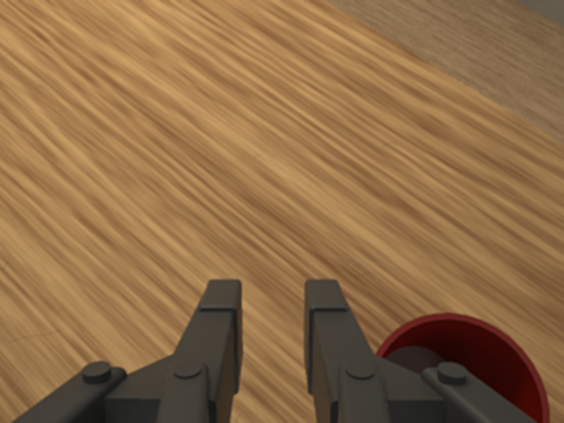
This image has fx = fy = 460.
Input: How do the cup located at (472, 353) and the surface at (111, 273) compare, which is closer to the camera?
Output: the cup located at (472, 353)
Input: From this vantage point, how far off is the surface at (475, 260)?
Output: roughly 12.6 inches
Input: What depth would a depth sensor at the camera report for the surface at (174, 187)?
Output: roughly 13.8 inches
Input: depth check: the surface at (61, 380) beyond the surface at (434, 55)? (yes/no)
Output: no
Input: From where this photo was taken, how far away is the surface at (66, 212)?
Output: roughly 13.9 inches
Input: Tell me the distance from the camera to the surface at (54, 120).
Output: roughly 14.8 inches
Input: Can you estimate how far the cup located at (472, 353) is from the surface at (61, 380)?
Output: roughly 10.5 inches
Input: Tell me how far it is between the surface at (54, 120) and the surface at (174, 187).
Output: roughly 4.8 inches
